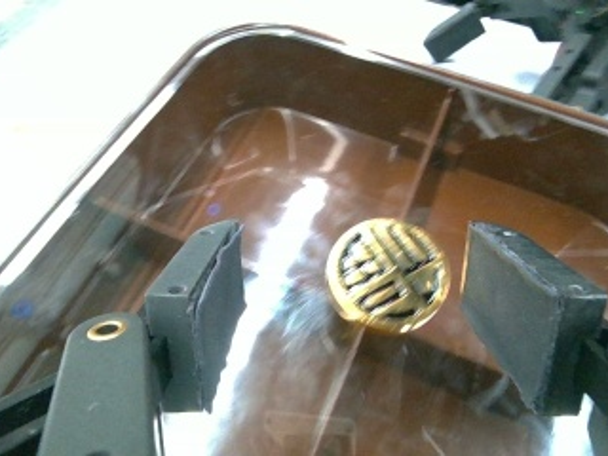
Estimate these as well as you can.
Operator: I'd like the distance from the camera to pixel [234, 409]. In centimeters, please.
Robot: 17.8 cm.
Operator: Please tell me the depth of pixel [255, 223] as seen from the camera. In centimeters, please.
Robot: 22.2 cm.
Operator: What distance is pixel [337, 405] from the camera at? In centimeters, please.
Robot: 17.8 cm.
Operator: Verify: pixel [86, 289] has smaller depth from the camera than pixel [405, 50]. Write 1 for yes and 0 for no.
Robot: 1
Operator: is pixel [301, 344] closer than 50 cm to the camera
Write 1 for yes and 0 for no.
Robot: 1
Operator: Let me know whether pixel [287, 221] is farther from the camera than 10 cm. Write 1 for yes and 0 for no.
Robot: 1
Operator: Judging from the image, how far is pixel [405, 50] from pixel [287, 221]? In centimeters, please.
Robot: 17.8 cm.
